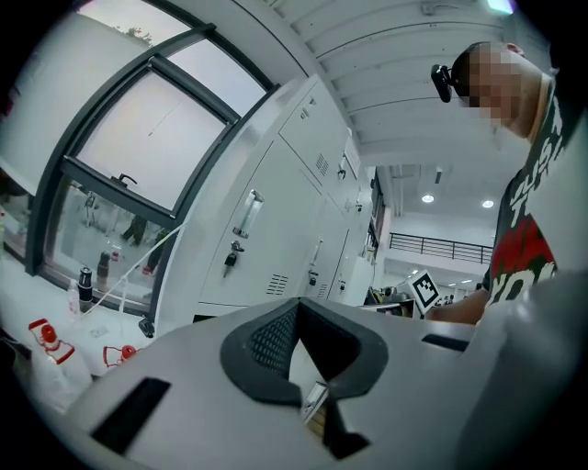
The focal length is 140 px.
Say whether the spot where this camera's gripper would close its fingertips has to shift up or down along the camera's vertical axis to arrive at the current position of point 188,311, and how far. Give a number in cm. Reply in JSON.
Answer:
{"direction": "down", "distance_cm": 11.0}

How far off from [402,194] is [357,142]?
16.203 feet

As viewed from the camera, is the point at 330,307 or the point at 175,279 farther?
the point at 175,279

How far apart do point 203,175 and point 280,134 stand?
689 millimetres

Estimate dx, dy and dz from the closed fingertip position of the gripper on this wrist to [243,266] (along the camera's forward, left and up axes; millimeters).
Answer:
(197, 133, -28)

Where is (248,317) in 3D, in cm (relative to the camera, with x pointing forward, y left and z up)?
(7.4, 2.9, -5.2)

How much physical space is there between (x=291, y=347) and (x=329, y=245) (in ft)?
1.730

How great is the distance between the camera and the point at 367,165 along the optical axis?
1755 millimetres

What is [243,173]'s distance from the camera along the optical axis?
282mm

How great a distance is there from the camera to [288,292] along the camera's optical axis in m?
0.434

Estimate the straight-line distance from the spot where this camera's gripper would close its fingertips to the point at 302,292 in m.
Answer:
0.415

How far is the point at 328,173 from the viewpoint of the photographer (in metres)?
0.530

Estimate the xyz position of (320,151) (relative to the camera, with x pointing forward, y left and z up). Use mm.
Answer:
(473, -88, 305)

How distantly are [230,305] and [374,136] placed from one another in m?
2.263

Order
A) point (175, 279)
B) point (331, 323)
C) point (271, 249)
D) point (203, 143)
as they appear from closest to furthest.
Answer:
point (331, 323), point (271, 249), point (175, 279), point (203, 143)

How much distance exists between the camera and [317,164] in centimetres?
47.0

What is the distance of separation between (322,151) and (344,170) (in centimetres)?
15.8

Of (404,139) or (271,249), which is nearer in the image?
(271,249)

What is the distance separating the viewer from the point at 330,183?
54.6 cm

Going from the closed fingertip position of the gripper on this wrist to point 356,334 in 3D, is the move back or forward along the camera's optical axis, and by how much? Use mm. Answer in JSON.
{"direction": "back", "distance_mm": 54}

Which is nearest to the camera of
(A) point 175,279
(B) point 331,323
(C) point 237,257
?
(B) point 331,323

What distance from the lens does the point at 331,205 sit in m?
0.570

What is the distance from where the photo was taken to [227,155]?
788 mm

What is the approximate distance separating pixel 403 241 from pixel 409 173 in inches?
131.62

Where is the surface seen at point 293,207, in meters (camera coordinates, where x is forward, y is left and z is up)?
(0.407, 0.009, 0.072)

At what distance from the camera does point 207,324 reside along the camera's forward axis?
6.2 centimetres

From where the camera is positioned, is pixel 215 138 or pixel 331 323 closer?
pixel 331 323
